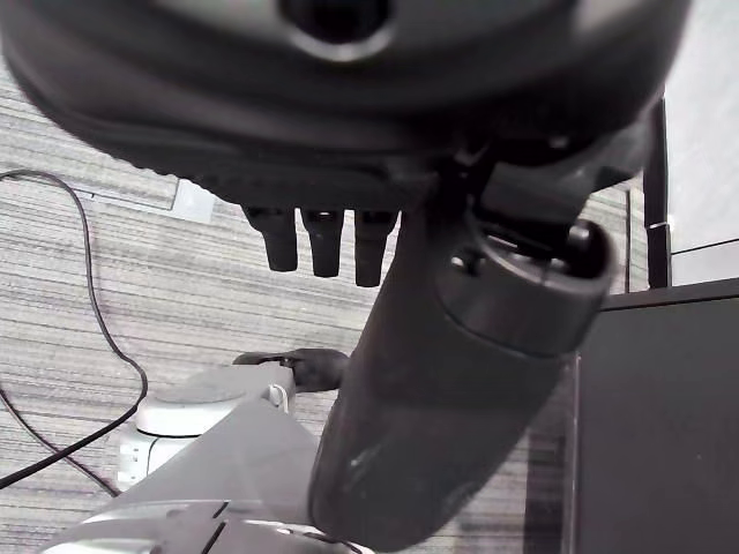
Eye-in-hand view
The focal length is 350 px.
**Question:** depth check: the spot at pixel [280, 286] beyond the spot at pixel [682, 222]? Answer yes or no.
**Answer:** No.

**Question:** Camera-to-spot at pixel [267, 38] range in m?
**Answer:** Seen from the camera, the spot at pixel [267, 38] lies at a depth of 0.037 metres.

**Question:** Of the spot at pixel [695, 270] and the spot at pixel [278, 462], which lies nearer to the camera?
**Answer:** Between the spot at pixel [695, 270] and the spot at pixel [278, 462], the one more in the foreground is the spot at pixel [278, 462].

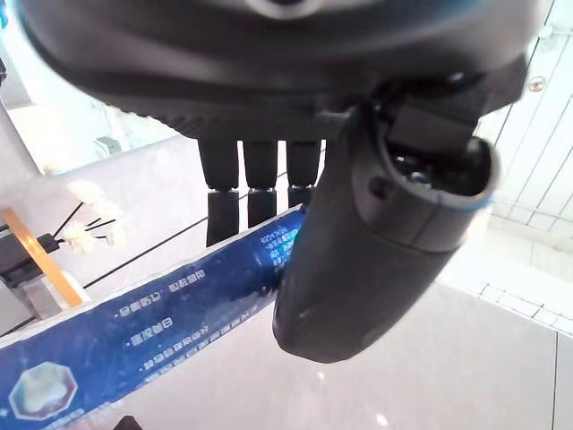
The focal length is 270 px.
**Question:** Camera-to-spot at pixel [406, 21] range in m?
**Answer:** Seen from the camera, the spot at pixel [406, 21] lies at a depth of 0.036 metres.

**Question:** Of the spot at pixel [448, 168] and the spot at pixel [57, 325], which lies nearer to the camera?
**Answer:** Between the spot at pixel [448, 168] and the spot at pixel [57, 325], the one more in the foreground is the spot at pixel [448, 168].

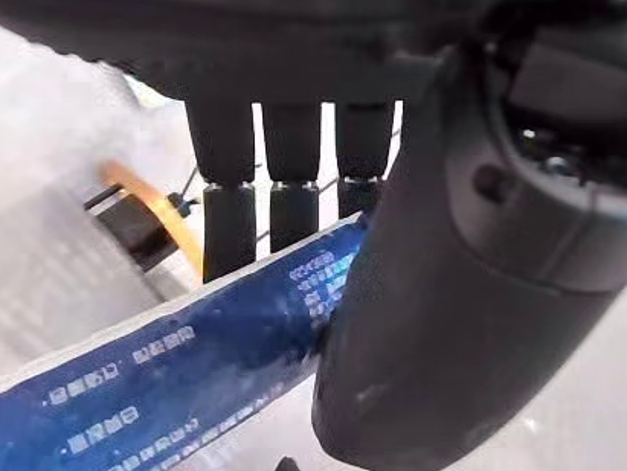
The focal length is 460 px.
**Question:** Camera-to-spot at pixel [58, 406] range in m?
**Answer:** Seen from the camera, the spot at pixel [58, 406] lies at a depth of 0.080 metres.

**Question:** Of the spot at pixel [218, 409] and the spot at pixel [610, 130], which lies nearer to the camera?
**Answer:** Between the spot at pixel [218, 409] and the spot at pixel [610, 130], the one more in the foreground is the spot at pixel [610, 130].

